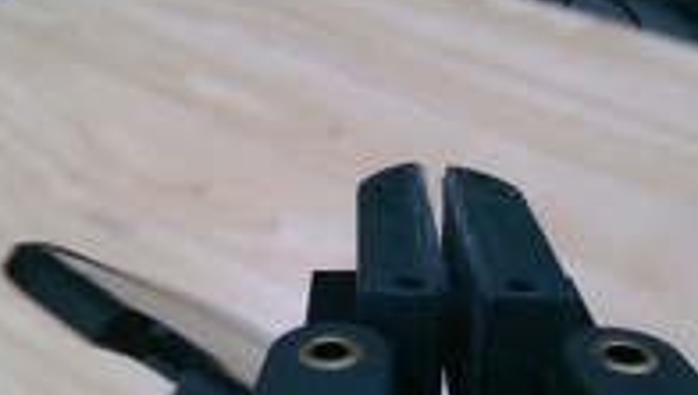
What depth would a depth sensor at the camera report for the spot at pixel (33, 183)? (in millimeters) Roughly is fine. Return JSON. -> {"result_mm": 355}
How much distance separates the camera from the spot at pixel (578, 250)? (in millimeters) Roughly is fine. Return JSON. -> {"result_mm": 308}
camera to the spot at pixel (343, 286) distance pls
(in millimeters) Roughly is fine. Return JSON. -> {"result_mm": 91}
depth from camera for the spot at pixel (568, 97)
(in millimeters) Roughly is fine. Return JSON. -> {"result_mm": 385}
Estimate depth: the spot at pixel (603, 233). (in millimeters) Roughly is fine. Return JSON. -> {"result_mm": 314}
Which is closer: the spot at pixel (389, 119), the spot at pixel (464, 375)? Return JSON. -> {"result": "spot at pixel (464, 375)"}
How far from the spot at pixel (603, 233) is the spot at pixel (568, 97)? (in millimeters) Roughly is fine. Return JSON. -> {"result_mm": 96}
